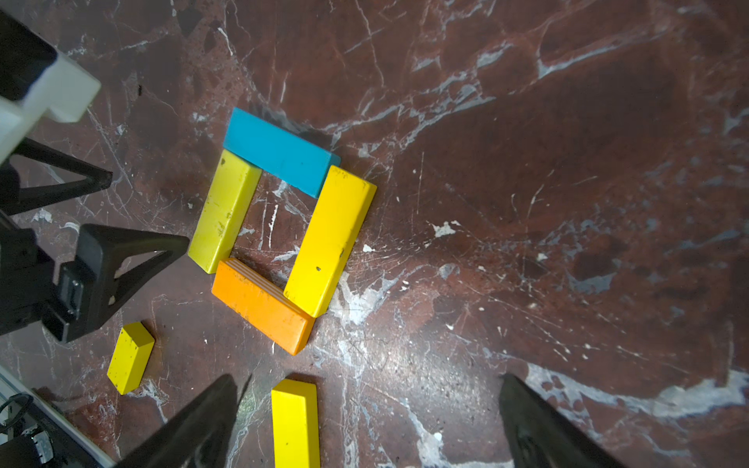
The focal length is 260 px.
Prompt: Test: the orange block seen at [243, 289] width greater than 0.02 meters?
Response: yes

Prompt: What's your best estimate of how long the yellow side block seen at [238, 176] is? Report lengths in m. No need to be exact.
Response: 0.09

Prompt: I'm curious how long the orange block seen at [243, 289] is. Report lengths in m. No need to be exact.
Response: 0.09

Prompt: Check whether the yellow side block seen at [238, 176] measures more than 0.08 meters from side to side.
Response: no

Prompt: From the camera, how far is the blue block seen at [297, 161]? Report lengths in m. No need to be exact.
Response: 0.18

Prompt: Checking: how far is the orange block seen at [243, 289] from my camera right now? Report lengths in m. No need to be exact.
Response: 0.20

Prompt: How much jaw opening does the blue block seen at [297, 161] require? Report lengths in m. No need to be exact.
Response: 0.03

